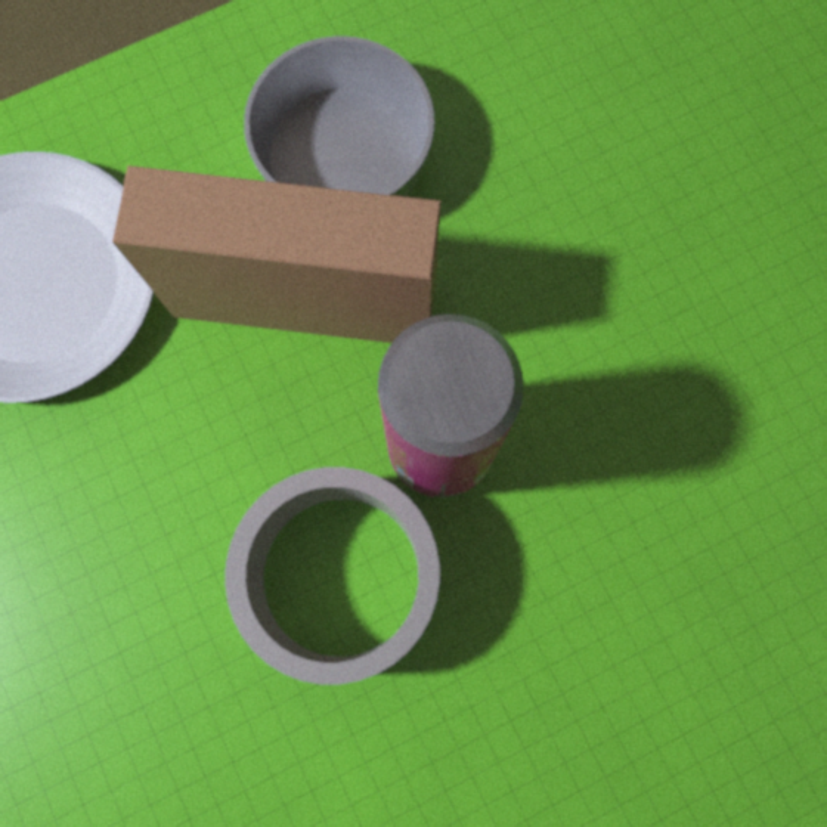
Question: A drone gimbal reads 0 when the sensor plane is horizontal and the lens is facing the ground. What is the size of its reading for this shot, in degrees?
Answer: approximately 12°

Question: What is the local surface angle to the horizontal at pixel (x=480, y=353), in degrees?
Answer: approximately 0°

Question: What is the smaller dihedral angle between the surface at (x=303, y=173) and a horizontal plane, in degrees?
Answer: approximately 0°

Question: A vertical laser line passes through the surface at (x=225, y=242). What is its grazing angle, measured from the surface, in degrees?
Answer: approximately 90°

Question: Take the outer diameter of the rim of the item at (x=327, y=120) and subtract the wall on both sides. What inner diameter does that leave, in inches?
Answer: approximately 3.6 inches

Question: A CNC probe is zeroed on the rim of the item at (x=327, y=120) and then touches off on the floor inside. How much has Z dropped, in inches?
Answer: approximately 1.3 inches

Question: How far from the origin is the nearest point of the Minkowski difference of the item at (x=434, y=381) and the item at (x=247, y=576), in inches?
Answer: approximately 0.3 inches

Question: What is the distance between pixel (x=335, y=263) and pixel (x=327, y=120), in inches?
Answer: approximately 6.2 inches

